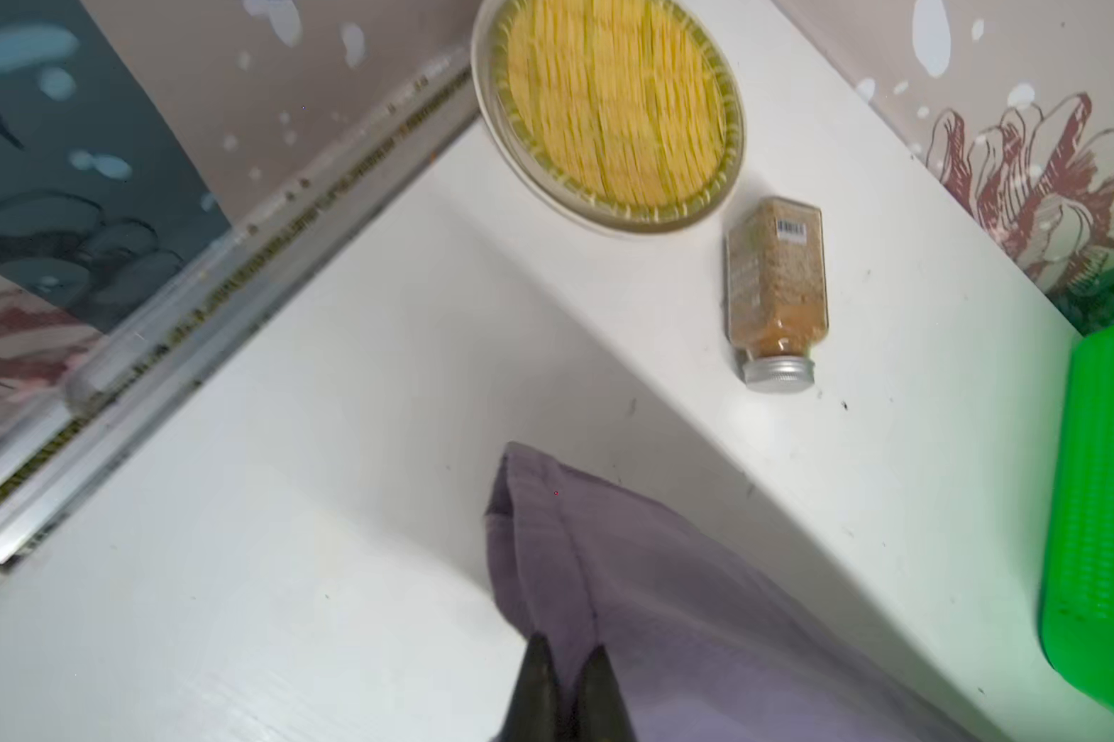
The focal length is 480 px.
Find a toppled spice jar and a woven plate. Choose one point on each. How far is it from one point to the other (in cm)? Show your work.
Toppled spice jar: at (774, 244), depth ≈ 30.4 cm
Woven plate: at (604, 81), depth ≈ 33.3 cm
Offset in the image plane ≈ 15.5 cm
Depth offset = 33.3 - 30.4 = 2.9 cm
Total distance = √(offset in the image plane² + depth offset²) = √(15.5² + 2.9²) = 15.8 cm
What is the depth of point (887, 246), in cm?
41.1
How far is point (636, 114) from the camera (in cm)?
33.6
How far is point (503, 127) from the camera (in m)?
0.284
